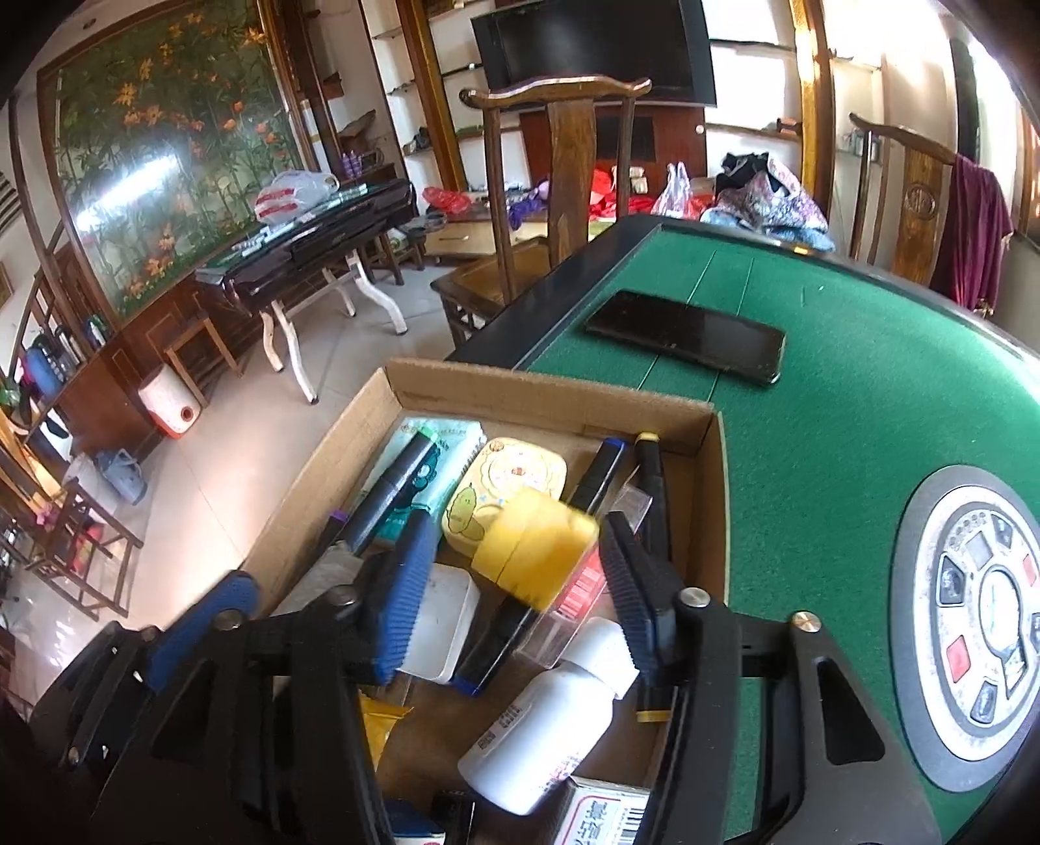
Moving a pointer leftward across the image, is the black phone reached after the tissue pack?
No.
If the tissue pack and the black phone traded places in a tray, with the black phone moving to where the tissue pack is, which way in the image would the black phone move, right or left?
Left.
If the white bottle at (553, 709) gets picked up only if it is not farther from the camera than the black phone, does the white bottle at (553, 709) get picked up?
Yes.
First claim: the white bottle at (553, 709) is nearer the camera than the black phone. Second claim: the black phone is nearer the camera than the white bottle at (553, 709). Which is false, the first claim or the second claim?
The second claim.
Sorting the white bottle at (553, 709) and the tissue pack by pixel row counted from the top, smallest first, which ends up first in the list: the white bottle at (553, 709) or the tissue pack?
The tissue pack.
